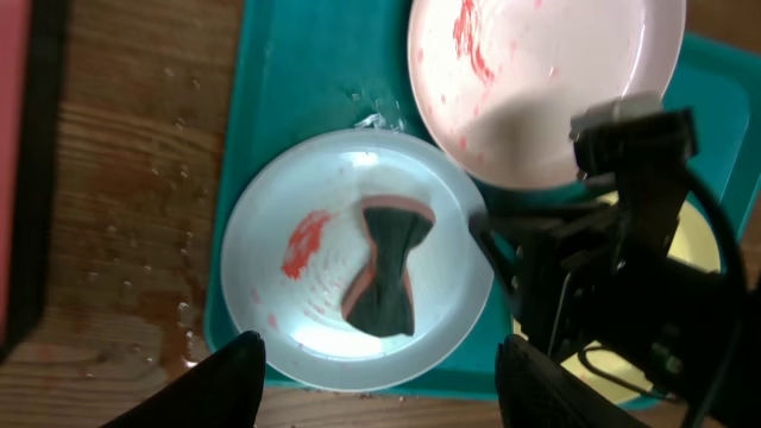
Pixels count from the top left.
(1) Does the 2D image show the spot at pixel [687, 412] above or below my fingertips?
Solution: below
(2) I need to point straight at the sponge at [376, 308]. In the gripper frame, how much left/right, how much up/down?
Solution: left 0.3 cm, down 9.5 cm
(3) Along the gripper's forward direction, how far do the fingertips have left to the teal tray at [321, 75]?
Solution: 19.0 cm
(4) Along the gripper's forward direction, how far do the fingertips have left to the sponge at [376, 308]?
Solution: 13.0 cm
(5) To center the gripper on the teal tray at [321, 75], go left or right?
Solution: left
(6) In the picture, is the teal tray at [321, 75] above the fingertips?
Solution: yes
